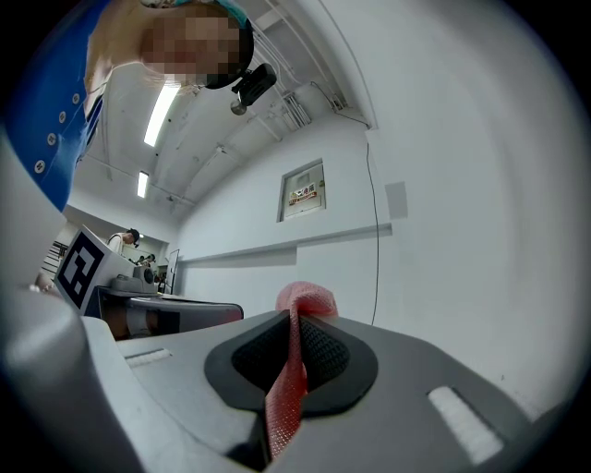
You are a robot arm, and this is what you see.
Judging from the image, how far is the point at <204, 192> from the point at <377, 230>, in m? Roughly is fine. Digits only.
3.75

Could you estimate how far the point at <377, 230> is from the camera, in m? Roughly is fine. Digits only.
0.75

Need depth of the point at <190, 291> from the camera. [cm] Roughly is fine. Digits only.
235

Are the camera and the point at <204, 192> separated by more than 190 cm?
Yes.

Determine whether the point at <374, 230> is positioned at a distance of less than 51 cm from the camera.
No.

